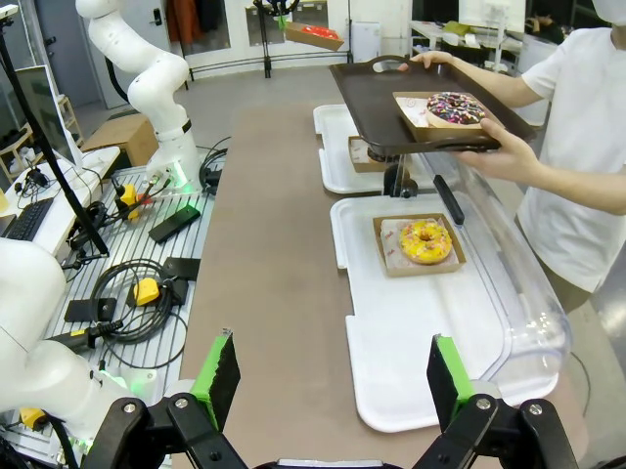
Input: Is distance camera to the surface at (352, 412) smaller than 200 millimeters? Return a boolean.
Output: False
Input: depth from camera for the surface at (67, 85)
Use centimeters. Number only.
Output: 376.4
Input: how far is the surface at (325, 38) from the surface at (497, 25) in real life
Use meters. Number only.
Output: 3.020
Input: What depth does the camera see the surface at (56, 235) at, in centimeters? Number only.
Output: 86.3
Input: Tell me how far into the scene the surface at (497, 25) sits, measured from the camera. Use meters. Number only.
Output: 2.605
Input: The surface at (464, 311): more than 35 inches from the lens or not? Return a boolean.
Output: False
